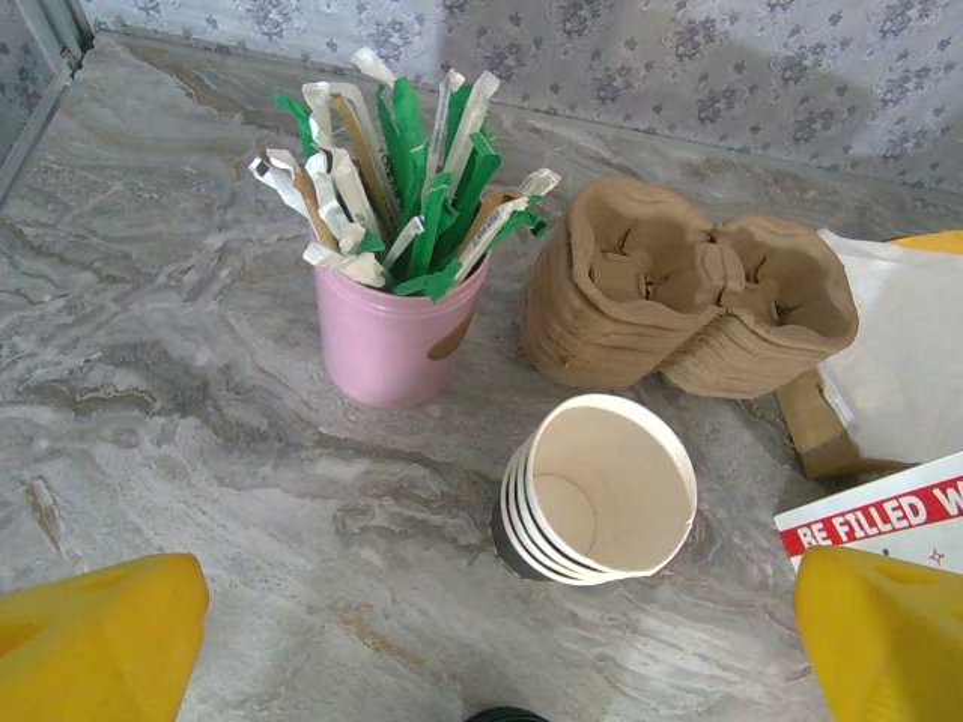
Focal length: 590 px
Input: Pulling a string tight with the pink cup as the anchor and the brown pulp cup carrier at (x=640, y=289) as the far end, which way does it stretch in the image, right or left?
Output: Right
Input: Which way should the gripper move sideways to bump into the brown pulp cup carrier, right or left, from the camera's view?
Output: Right
